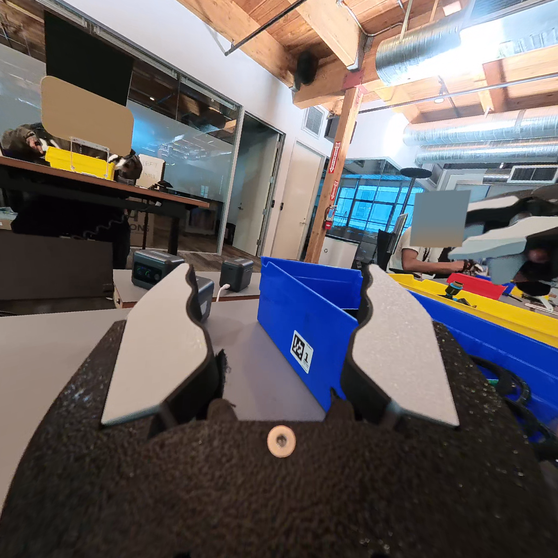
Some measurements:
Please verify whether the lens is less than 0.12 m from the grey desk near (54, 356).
no

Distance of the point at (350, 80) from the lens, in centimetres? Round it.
around 337 cm

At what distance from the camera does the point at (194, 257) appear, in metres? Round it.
around 3.71 m

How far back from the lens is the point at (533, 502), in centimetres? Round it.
around 4 cm

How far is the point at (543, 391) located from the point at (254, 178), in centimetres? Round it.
around 531 cm

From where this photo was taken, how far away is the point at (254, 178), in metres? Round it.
around 4.97 m

